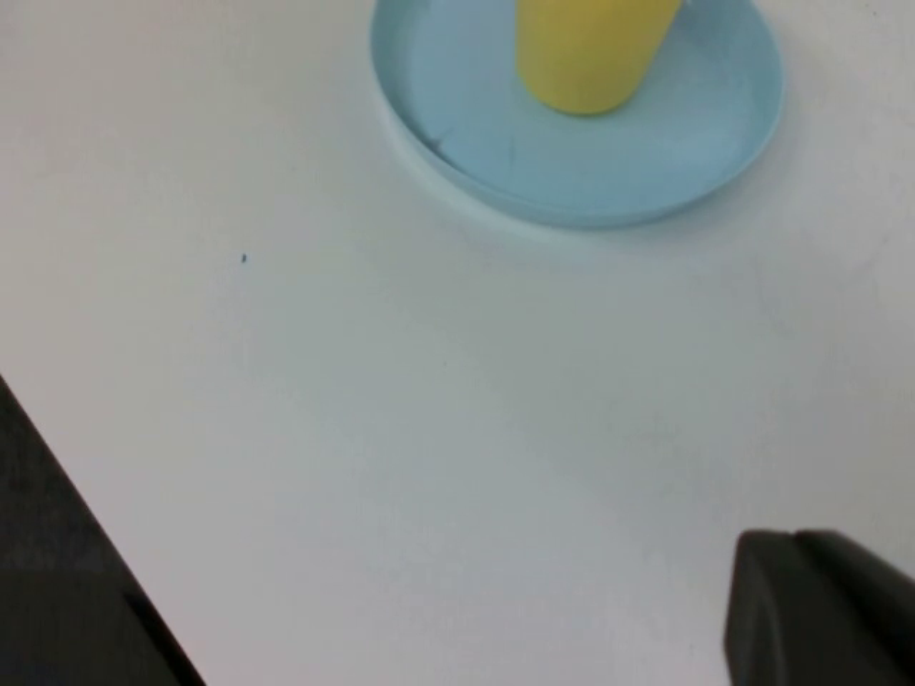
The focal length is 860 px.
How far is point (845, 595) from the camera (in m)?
0.094
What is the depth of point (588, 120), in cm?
37.7
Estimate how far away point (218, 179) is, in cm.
35.7
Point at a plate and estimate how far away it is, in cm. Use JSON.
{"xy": [486, 142], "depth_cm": 37.0}
